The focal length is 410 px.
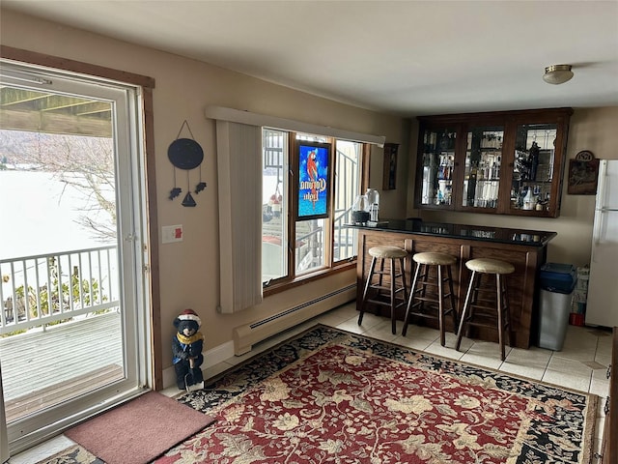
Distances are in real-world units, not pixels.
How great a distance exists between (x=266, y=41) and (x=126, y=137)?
1053mm

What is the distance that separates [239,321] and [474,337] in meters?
2.20

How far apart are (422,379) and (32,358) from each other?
9.46 ft

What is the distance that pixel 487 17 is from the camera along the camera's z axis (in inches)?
79.4

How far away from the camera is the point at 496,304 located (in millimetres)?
3709

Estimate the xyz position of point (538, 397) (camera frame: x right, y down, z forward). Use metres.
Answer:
(1.58, 1.14, 2.83)

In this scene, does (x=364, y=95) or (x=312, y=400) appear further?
(x=364, y=95)

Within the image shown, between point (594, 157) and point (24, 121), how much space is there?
5244 mm

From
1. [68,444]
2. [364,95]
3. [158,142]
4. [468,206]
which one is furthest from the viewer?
[468,206]

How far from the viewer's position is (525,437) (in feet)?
7.87

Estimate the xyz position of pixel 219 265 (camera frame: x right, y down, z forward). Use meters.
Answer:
(-0.69, 0.26, 3.19)

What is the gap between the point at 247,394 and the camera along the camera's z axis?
9.21ft

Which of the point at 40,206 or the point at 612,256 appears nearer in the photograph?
the point at 40,206

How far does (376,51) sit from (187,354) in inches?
92.0

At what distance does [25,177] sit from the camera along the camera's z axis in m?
2.28

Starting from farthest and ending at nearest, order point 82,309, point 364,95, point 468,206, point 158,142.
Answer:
1. point 468,206
2. point 364,95
3. point 82,309
4. point 158,142

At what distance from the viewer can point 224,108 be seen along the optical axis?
2.93 meters

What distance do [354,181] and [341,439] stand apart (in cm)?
317

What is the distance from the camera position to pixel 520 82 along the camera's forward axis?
3.38 m

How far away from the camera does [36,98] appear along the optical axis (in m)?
2.24

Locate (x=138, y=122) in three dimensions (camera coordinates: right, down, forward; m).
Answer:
(-1.07, -0.69, 2.60)

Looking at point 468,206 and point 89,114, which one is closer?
point 89,114

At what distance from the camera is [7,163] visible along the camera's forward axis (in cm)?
219
